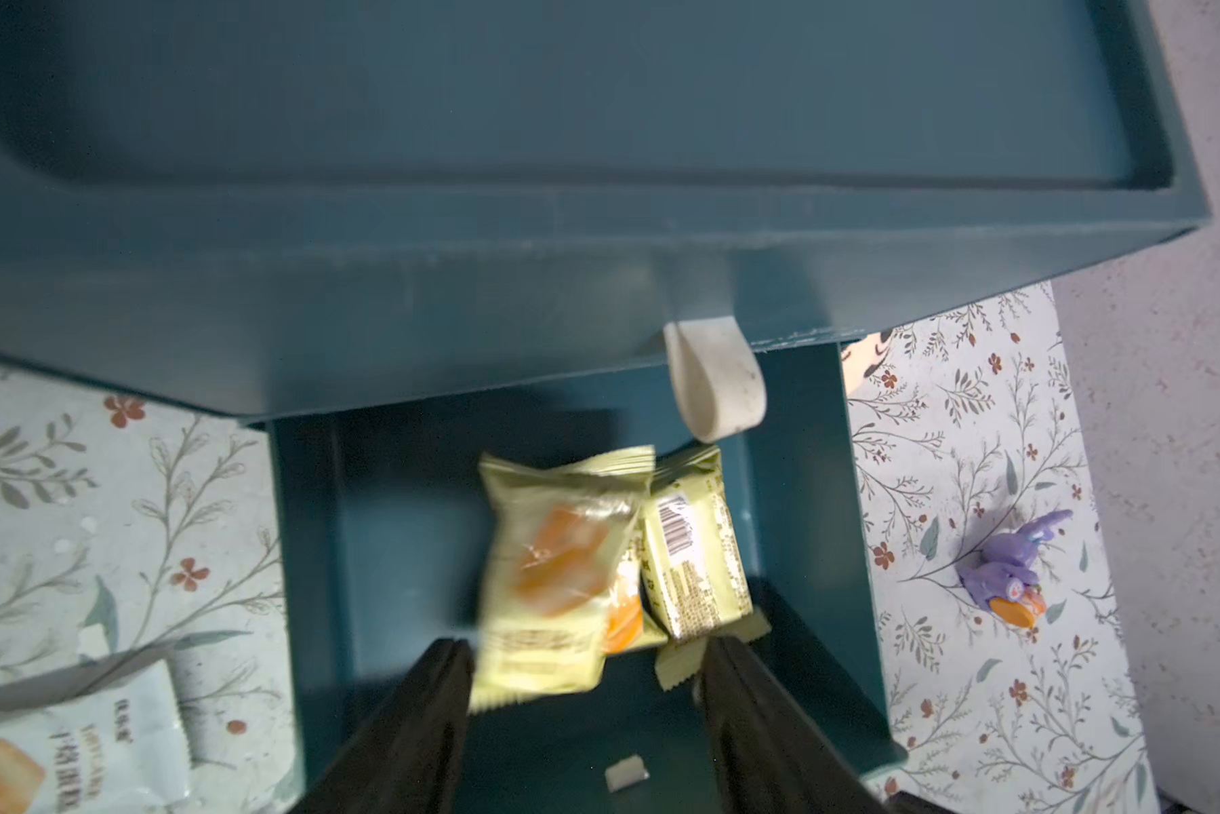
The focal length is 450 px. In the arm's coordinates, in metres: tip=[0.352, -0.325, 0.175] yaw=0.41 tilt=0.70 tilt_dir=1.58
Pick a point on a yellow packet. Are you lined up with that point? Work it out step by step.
Yellow packet: pixel (551, 565)
Where the gripper would land if lowered straight down: (538, 592)
Error right in the image ≈ 0.005 m
Error up in the image ≈ 0.008 m
Image right, in the arm's axes = (cos(yaw), sin(yaw)) = (cos(0.41), sin(0.41)) = (0.917, 0.399)
Image up, in the arm's axes = (-sin(yaw), cos(yaw)) = (-0.399, 0.917)
Move = error right × image right + error up × image up = 0.005 × (0.917, 0.399) + 0.008 × (-0.399, 0.917) = (0.001, 0.009) m
New position = tip + move = (0.352, -0.325) + (0.001, 0.009) = (0.353, -0.316) m
Distance to move = √(0.001² + 0.009²) = 0.009 m
Lined up (within 0.02 m)? 0.009 < 0.02, so yes
